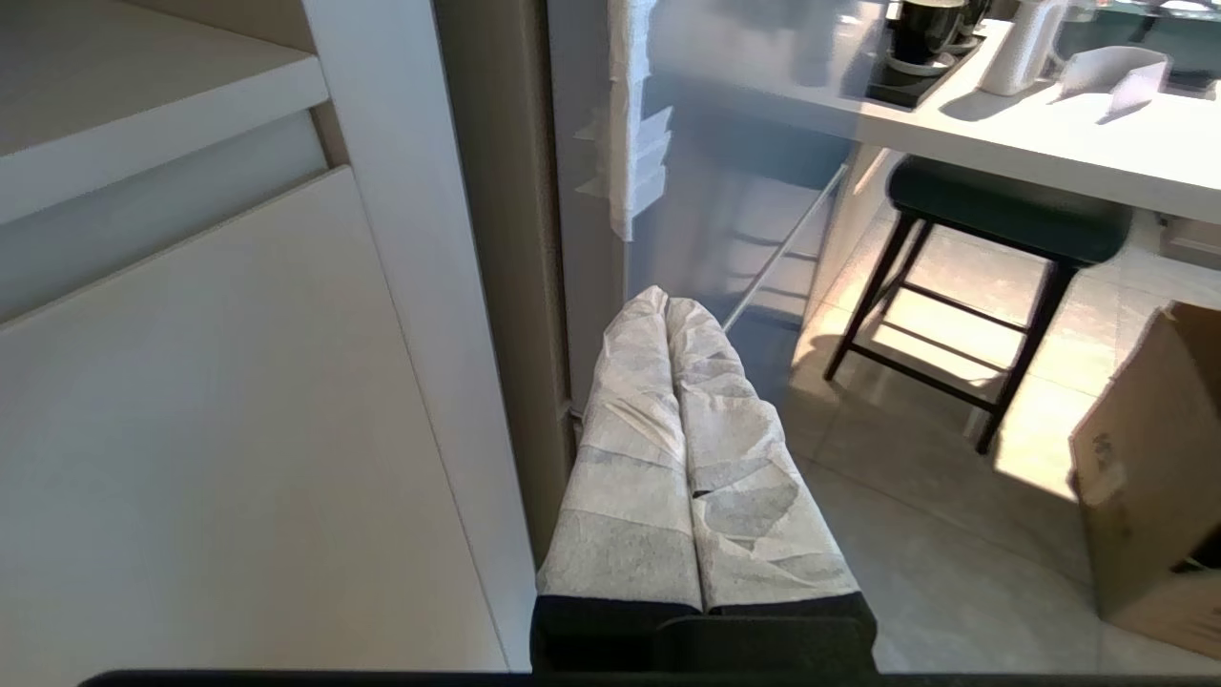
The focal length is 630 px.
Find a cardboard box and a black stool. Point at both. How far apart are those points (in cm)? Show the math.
Cardboard box: at (1147, 437), depth ~ 115.8 cm
Black stool: at (1062, 225), depth ~ 106.2 cm
Gap in the image plane ~ 44.1 cm
Depth gap = 115.8 - 106.2 = 9.6 cm
Straight-line distance = sqrt(gap in the image plane**2 + depth gap**2) = sqrt(44.1**2 + 9.6**2) = 45.1 cm
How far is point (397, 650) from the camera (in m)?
0.477
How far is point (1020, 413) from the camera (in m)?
1.519
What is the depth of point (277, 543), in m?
0.332
